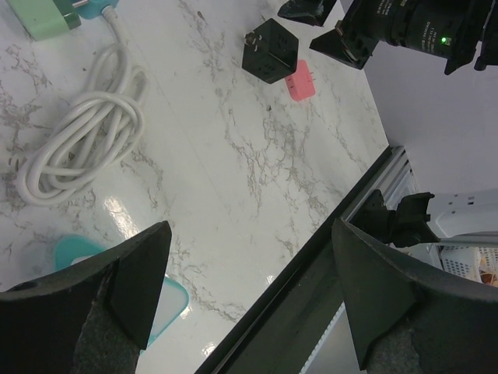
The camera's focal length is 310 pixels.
Q1. how far do the fingers have to go forward to get to the green plug at column 43, row 14
A rough figure will do.
A1. 8 in

Q2. Which direction and how far sideways to align the fingertips with the green plug at column 43, row 14? A rough figure will do.
A2. left 7 in

